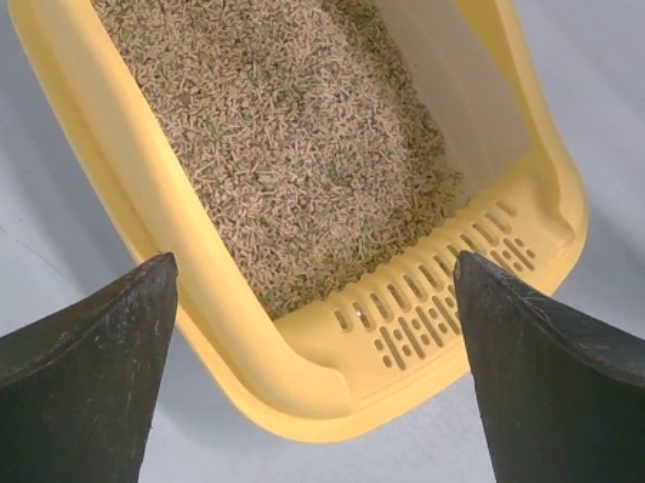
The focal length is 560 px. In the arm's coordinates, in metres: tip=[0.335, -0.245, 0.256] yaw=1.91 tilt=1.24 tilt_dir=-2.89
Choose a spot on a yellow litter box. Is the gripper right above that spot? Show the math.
Yellow litter box: pixel (331, 372)
Spot straight below the gripper: (251, 325)
Offset right in the picture ≈ 0.042 m
Offset up in the picture ≈ -0.021 m
Picture right, in the arm's axes = (cos(yaw), sin(yaw)) = (cos(1.91), sin(1.91)) = (-0.333, 0.943)
Picture up, in the arm's axes = (-sin(yaw), cos(yaw)) = (-0.943, -0.333)
Move = offset right · picture right + offset up · picture up = 0.042 · (-0.333, 0.943) + (-0.021) · (-0.943, -0.333) = (0.006, 0.047) m
New position = tip + move = (0.335, -0.245) + (0.006, 0.047) = (0.341, -0.198) m
Length of the move = √(0.006² + 0.047²) = 0.047 m
Lined up (within 0.02 m)? 0.047 ≥ 0.02, so no
